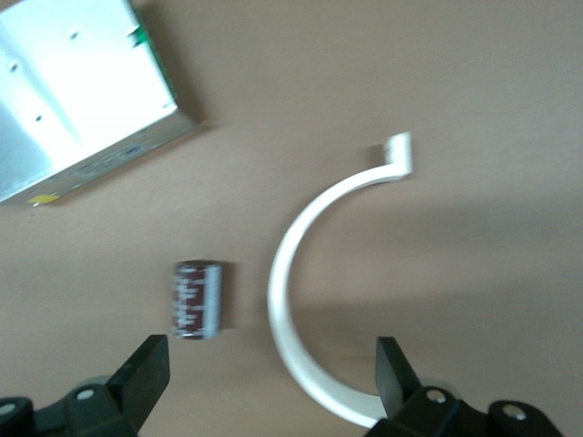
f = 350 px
The camera's distance to the silver metal plate located at <74, 101> comes out to 207 mm.
Along the camera's viewing axis, the white curved bracket located at <281, 301> is 219 mm out.
distance from the capacitor located at <198, 299> to the silver metal plate located at <74, 101> is roughly 139 mm
